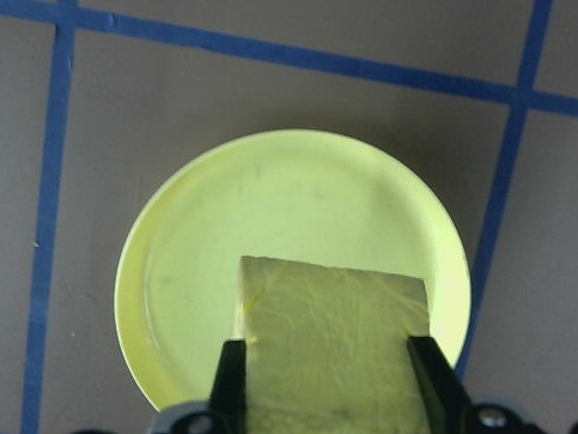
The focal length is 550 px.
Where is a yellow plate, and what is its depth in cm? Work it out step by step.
Location: (322, 198)
Endpoints: (116, 285), (457, 233)
Size in pixels = √((457 - 116)² + (285 - 233)²) = 345 px
Real size ≈ 17.9 cm
Depth = focal length × real size / size in pixels = 550 × 17.9 / 345 = 28.5 cm
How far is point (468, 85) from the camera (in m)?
0.291
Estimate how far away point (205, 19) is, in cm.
27.6
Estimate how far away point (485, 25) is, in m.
0.285
